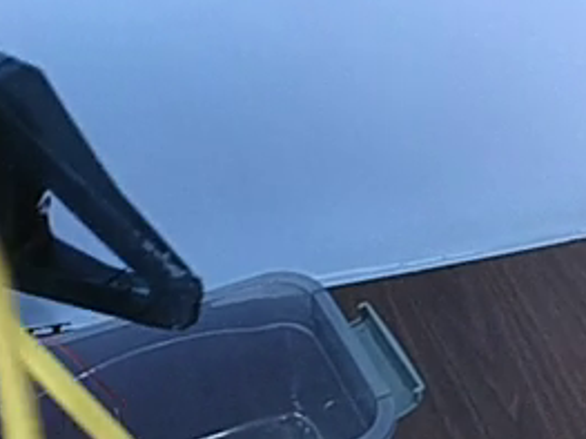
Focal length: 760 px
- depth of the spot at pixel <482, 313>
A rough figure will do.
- 0.67 metres
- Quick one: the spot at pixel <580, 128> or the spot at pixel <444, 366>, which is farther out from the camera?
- the spot at pixel <580, 128>
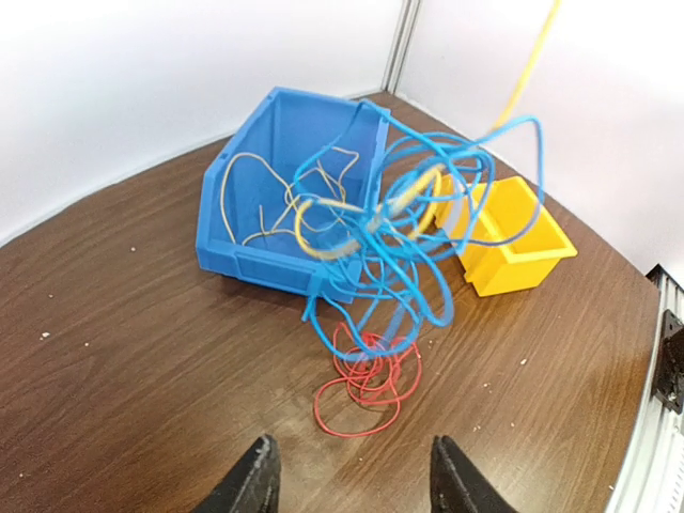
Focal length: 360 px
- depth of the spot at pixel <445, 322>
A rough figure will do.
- 0.36 metres
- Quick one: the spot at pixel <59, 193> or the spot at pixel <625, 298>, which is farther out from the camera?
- the spot at pixel <625, 298>
